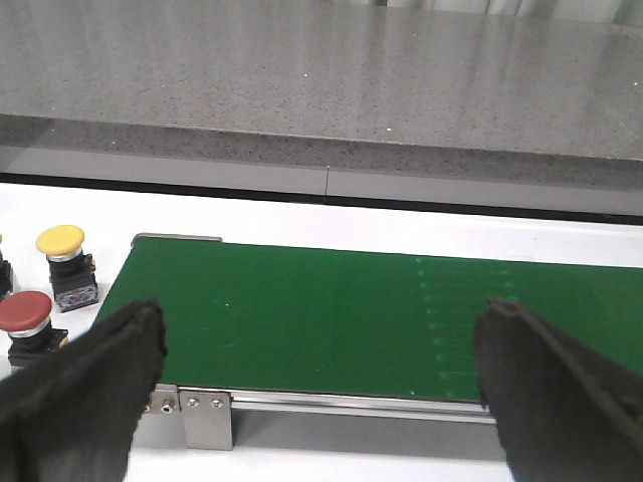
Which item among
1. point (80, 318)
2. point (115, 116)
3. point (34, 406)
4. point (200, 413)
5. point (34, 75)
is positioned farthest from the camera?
point (34, 75)

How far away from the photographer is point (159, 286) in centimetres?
39.8

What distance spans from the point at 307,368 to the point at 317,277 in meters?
0.092

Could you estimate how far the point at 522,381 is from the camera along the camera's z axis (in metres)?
0.090

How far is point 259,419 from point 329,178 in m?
0.308

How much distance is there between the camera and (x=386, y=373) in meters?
0.343

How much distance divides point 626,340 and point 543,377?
0.360 m

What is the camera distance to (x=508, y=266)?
17.41 inches

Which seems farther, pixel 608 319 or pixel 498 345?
pixel 608 319

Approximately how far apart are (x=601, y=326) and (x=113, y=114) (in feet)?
1.755

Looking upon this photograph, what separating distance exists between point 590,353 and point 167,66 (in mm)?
713

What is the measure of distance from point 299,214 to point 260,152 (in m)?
0.089

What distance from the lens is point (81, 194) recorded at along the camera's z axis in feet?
1.992

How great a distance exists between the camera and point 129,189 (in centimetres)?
62.4

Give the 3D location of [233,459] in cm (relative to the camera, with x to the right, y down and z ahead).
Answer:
(-6.4, 17.4, 35.8)

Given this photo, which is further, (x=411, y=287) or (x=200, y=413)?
(x=411, y=287)

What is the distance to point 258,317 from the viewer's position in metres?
0.378

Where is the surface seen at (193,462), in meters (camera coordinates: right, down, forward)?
(-0.092, 0.174, 0.355)

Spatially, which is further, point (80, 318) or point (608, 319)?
point (80, 318)

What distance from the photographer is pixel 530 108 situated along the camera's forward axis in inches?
26.16

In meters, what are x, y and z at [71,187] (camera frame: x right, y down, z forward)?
(-0.314, -0.039, 0.622)

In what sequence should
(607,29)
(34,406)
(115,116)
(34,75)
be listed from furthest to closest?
(607,29) → (34,75) → (115,116) → (34,406)

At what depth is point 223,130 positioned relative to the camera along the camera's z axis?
56.3 cm
